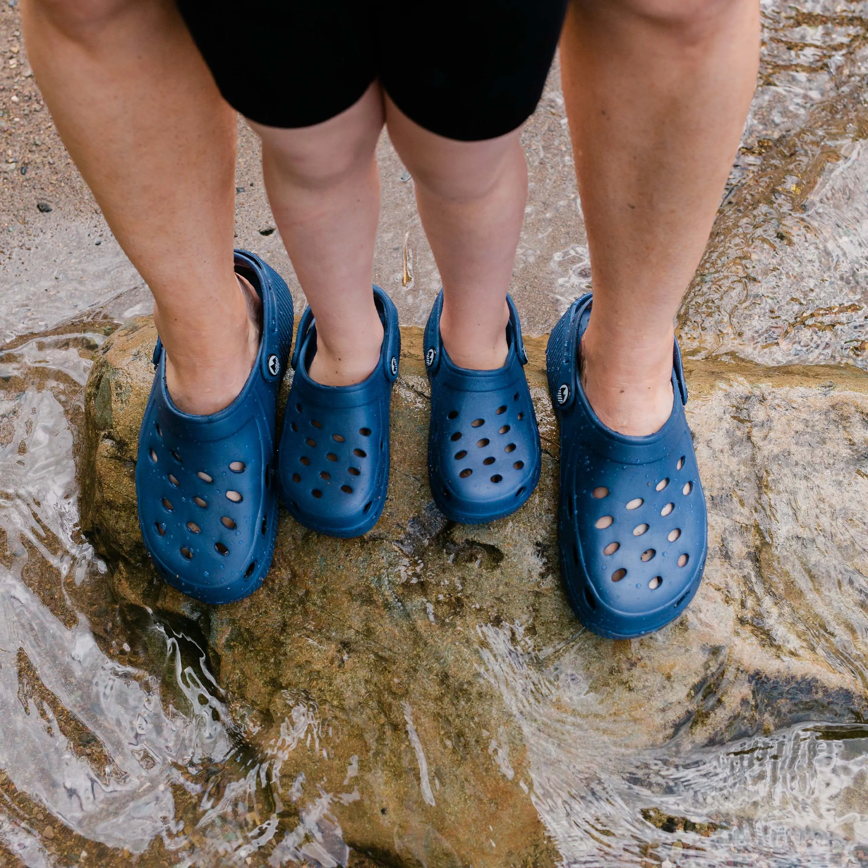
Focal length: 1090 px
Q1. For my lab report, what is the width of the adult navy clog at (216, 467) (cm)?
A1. My estimate is 10 cm.

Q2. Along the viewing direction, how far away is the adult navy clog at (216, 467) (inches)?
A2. Looks like 31 in.

